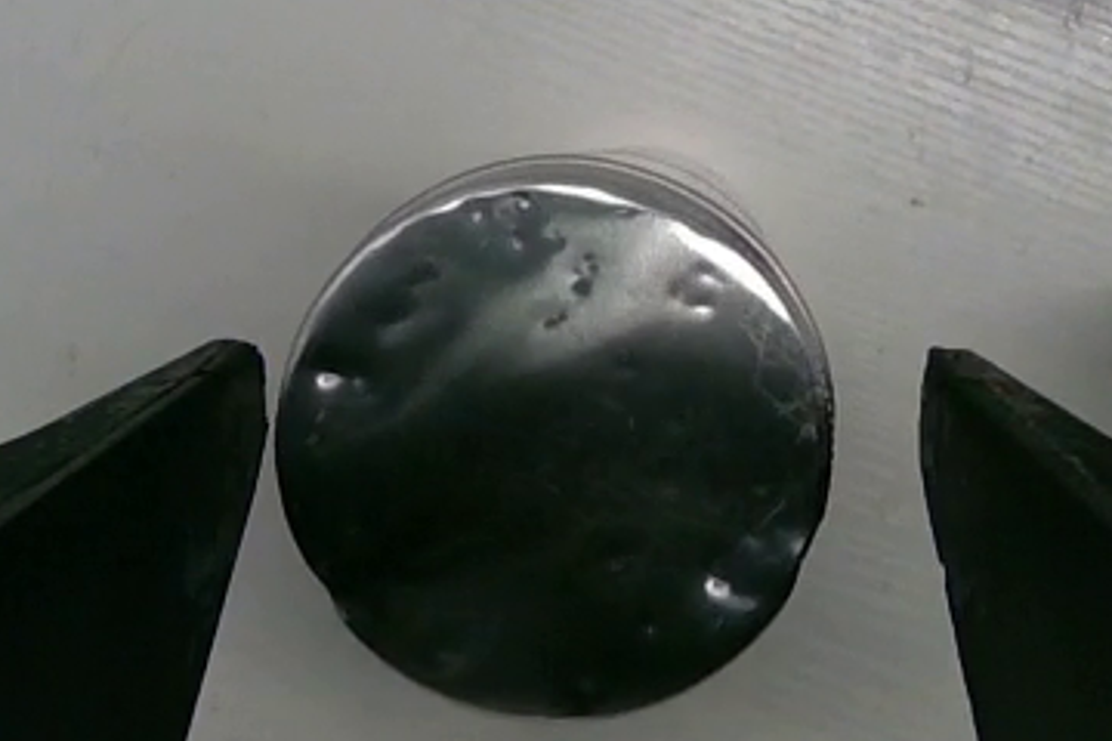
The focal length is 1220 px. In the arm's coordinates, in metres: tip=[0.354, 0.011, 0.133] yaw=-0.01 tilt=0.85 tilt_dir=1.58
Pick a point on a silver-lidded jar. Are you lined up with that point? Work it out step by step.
Silver-lidded jar: pixel (551, 433)
Going straight down, the gripper lands at: (585, 373)
Error right in the picture ≈ -0.002 m
Error up in the picture ≈ -0.003 m
Picture right, in the arm's axes = (cos(yaw), sin(yaw)) = (cos(-0.01), sin(-0.01)) = (1.000, -0.010)
Picture up, in the arm's axes = (-sin(yaw), cos(yaw)) = (0.010, 1.000)
Move = error right × picture right + error up × picture up = -0.002 × (1.000, -0.010) + (-0.003) × (0.010, 1.000) = (-0.002, -0.003) m
New position = tip + move = (0.354, 0.011) + (-0.002, -0.003) = (0.352, 0.008) m
Distance to move = √((-0.002)² + (-0.003)²) = 0.004 m
Lined up (within 0.02 m)? 0.004 < 0.02, so yes
